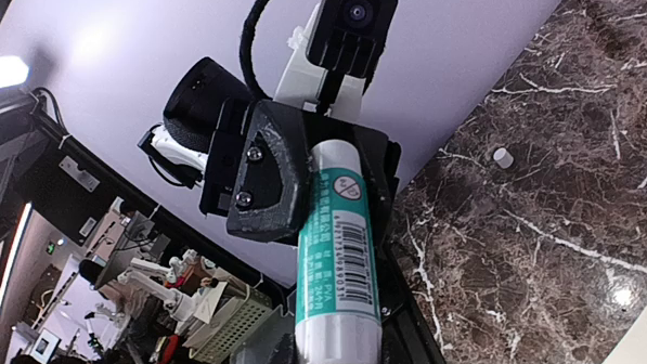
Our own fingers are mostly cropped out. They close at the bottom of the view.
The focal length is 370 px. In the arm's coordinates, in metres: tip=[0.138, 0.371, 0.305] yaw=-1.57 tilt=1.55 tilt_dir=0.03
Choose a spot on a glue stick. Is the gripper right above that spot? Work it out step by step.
Glue stick: pixel (338, 311)
Where the gripper would land: (338, 348)
Error right in the image ≈ 0.013 m
Error up in the image ≈ -0.001 m
Image right, in the arm's axes = (cos(yaw), sin(yaw)) = (cos(-1.57), sin(-1.57)) = (0.001, -1.000)
Image up, in the arm's axes = (-sin(yaw), cos(yaw)) = (1.000, 0.001)
Move = error right · image right + error up · image up = 0.013 · (0.001, -1.000) + (-0.001) · (1.000, 0.001) = (-0.001, -0.013) m
Target = tip + move = (0.138, 0.371) + (-0.001, -0.013) = (0.137, 0.358) m
Length of the move = √((-0.001)² + (-0.013)²) = 0.013 m
Lined up (within 0.02 m)? 0.013 < 0.02, so yes
